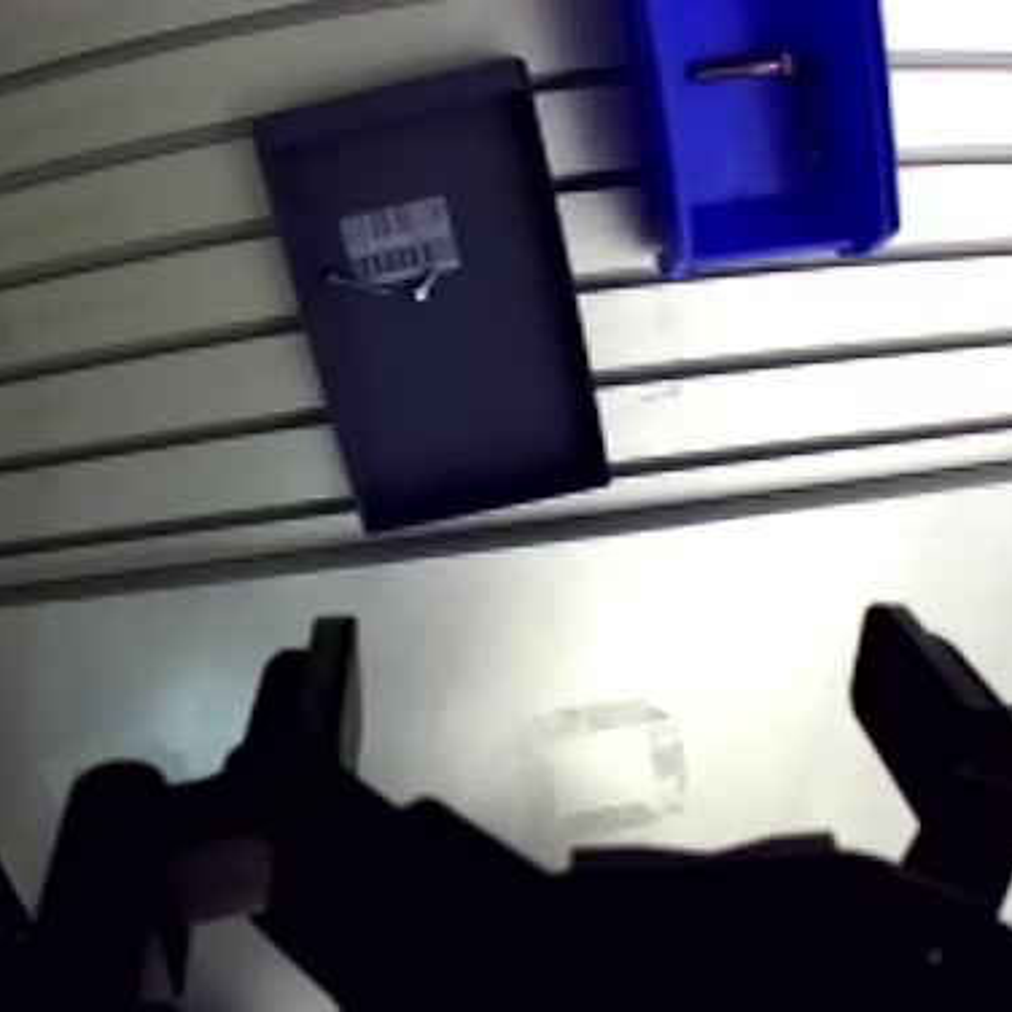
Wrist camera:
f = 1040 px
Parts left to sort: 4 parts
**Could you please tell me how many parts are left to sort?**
There are 4 parts left to sort.

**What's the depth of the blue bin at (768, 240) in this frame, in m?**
0.448m

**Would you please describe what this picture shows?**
Seen from above a black gripper, a dark open tray and a blue bin, each with small metal items inside, rest on a pale grooved surface beside a smooth, brightly lit one.

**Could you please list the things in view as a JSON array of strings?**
["dark open tray", "blue bin", "small metal items", "patterned label", "pale grooved surface", "smooth pale surface", "clear squarish patch", "black gripper"]

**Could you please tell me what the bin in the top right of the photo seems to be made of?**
It seems to be made of plastic.

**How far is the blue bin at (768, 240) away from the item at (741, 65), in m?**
0.084m

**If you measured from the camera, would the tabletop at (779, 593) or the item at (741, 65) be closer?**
The item at (741, 65)

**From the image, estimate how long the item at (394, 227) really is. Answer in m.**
0.051m

